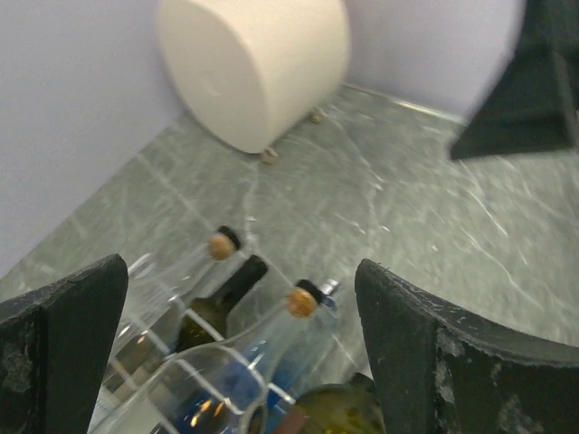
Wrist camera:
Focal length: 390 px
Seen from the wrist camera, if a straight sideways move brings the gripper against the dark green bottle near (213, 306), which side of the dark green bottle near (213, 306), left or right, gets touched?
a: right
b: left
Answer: a: right
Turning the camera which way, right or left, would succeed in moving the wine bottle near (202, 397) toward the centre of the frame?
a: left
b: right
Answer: a: left
